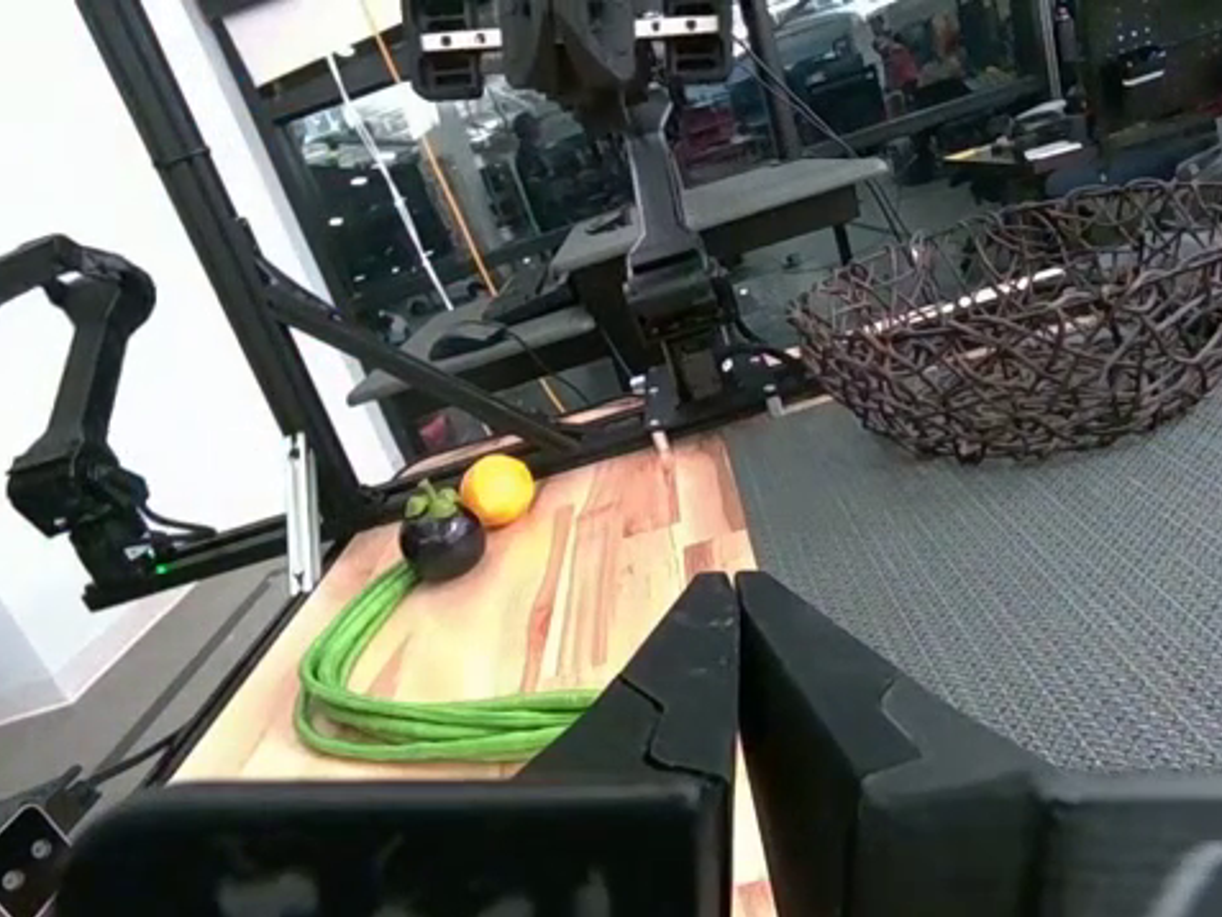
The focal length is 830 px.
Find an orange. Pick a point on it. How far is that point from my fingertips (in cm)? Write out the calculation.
Where the fingertips would meet: at (744, 601), depth ≈ 10.9 cm
Orange: at (498, 485), depth ≈ 68.5 cm
Forward = object depth − fingertip depth = 68.5 − 10.9 = 57.6 cm
Right of the fingertips ≈ -14.7 cm
Down from the fingertips ≈ 0.2 cm
Straight-line distance = √(forward² + right² + down²) = √(57.6² + (-14.7)² + 0.2²) = 59.4 cm
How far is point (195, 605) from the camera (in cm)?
335.3
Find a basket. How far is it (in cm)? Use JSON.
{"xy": [1033, 334], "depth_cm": 44.6}
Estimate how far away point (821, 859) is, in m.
0.068
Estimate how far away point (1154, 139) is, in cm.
215.6
